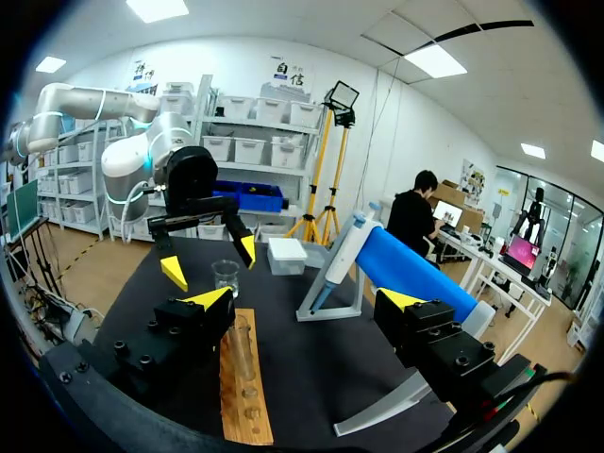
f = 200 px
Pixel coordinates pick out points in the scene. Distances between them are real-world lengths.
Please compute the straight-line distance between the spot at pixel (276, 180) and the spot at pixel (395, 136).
1838 millimetres
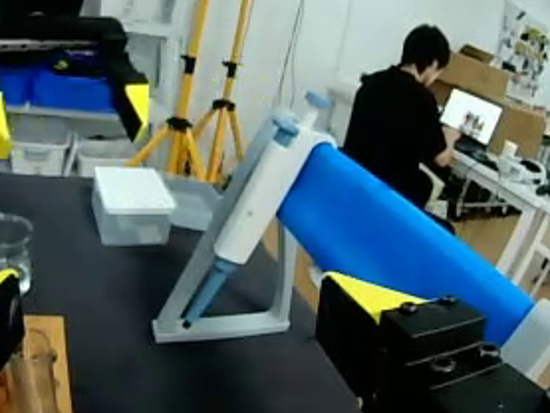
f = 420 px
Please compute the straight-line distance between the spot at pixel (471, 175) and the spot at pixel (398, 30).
1729 millimetres
